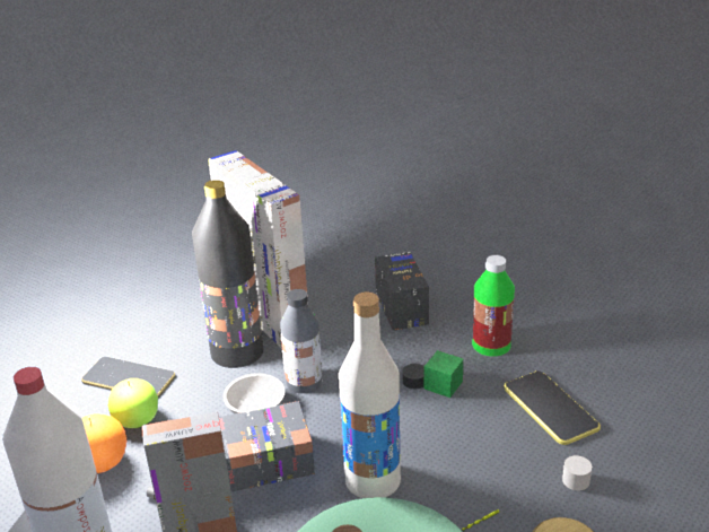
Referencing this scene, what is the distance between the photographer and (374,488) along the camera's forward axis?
1227 mm

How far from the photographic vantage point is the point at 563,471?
1.244 meters

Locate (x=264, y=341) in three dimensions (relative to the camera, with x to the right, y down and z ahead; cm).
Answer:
(-15.1, 12.7, 154.5)

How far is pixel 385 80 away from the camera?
2530mm

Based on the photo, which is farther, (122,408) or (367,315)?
(122,408)

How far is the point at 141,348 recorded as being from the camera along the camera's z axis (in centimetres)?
154.2

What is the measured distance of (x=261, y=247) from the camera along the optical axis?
1455 millimetres

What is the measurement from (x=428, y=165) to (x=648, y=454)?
963mm

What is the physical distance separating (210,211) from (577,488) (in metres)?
0.649

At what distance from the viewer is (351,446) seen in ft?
3.937

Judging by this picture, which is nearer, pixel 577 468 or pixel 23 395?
pixel 23 395

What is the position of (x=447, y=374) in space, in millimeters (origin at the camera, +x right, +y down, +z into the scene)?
(140, 163, 1385)

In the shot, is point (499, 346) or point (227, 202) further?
point (499, 346)

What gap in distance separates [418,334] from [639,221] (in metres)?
0.580

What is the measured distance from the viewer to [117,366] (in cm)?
149.0

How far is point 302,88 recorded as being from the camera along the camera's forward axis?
8.213ft

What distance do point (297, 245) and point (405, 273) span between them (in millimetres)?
220
